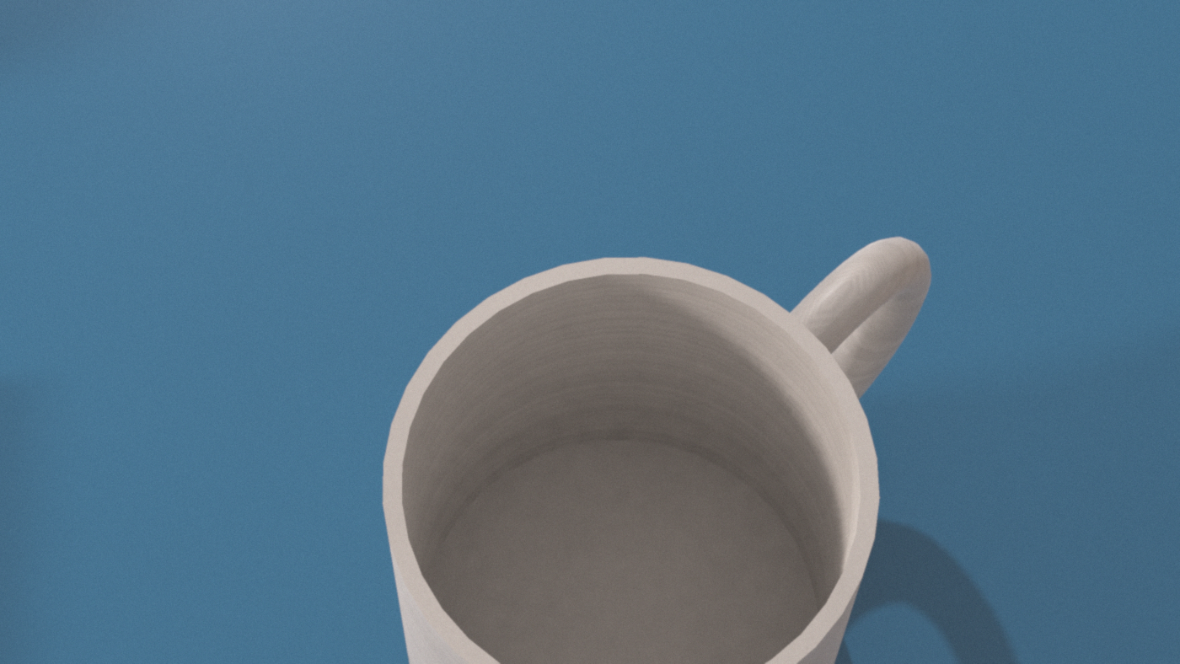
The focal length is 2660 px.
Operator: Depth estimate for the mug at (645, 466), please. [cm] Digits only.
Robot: 50.1
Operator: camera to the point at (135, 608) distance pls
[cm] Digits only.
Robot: 49.2
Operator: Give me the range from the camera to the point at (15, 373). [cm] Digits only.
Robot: 51.1
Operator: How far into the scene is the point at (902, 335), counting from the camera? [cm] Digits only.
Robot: 48.1
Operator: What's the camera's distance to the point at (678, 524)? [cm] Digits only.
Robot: 49.6
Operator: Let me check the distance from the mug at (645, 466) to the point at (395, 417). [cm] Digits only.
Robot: 8.7
